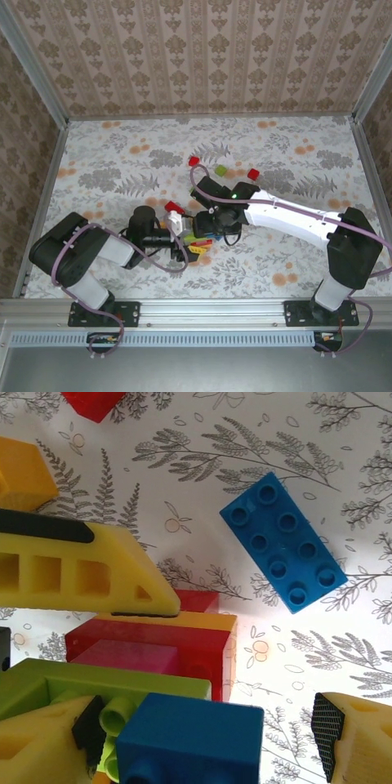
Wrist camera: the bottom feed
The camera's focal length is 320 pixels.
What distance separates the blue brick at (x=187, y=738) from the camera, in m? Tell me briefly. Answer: The camera sees the blue brick at (x=187, y=738) at a depth of 0.068 m.
